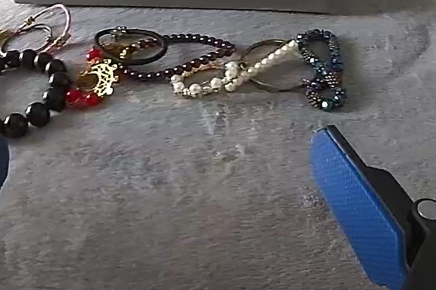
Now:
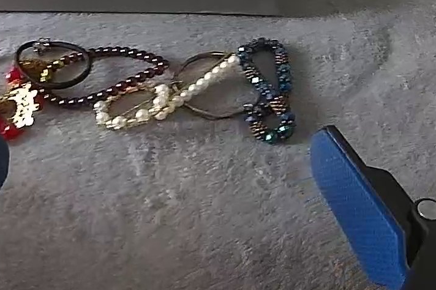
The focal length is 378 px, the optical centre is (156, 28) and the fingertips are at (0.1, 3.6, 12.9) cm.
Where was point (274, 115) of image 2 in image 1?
[329, 88]
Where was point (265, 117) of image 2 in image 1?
[321, 90]
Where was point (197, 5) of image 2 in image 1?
[258, 3]
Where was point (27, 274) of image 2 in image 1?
[104, 216]
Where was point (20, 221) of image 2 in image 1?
[99, 171]
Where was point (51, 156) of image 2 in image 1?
[129, 119]
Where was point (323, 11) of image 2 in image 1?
[369, 11]
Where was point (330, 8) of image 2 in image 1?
[375, 9]
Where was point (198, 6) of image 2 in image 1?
[259, 4]
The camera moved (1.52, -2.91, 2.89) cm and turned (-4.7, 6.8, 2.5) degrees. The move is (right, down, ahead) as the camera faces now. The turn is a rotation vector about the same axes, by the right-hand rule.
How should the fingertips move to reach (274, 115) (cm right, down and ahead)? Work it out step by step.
Same point in image 1: (329, 88)
Lens distortion: noticeable, but triangulation still works here
With the camera's turn undone = (329, 88) rotated by (4.7, -6.8, -2.5) degrees = (278, 48)
Shift in y = 48 − 115 = -67 px
Pixels from centre = 48 − 28 = 20 px
Depth = (focal length × move down − pixels from centre × move ahead) / shift = (378 × (-2.91) − 20 × 2.89) / (-67) = (-1099.98 − 57.8) / (-67) = -1157.78 / (-67) = 17.3 cm
Right of the camera ≈ 5.7 cm
Down from the camera ≈ 4.2 cm
Offset = (right, down, depth) − fingertips = (5.7, 4.2, 17.3) − (0.1, 3.6, 12.9) = (5.6, 0.6, 4.4) cm
Between the fingers? no
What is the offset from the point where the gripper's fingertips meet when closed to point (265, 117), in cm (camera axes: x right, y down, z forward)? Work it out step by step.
Same point in image 1: (321, 90)
Lens distortion: noticeable, but triangulation still works here
With the camera's turn undone = (321, 90) rotated by (4.7, -6.8, -2.5) degrees = (270, 51)
Shift in y = 51 − 117 = -66 px
Pixels from centre = 51 − 28 = 23 px
Depth = (focal length × move down − pixels from centre × move ahead) / shift = (378 × (-2.91) − 23 × 2.89) / (-66) = (-1099.98 − 66.47) / (-66) = -1166.45 / (-66) = 17.7 cm
Right of the camera ≈ 5.4 cm
Down from the camera ≈ 4.4 cm
Offset = (right, down, depth) − fingertips = (5.4, 4.4, 17.7) − (0.1, 3.6, 12.9) = (5.3, 0.8, 4.8) cm
Between the fingers? no
